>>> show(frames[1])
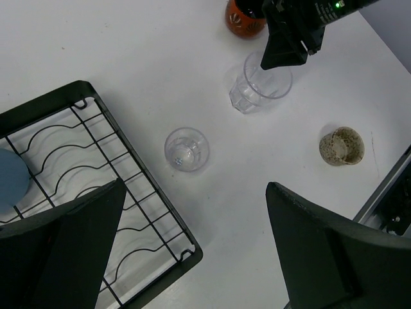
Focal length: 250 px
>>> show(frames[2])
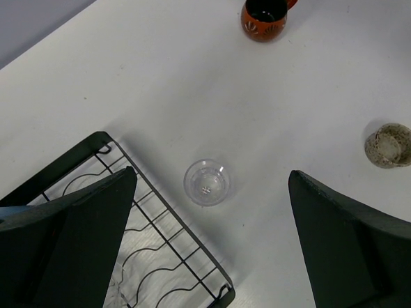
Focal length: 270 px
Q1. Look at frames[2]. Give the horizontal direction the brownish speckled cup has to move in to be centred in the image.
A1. left

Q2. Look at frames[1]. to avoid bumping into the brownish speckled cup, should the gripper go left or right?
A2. left

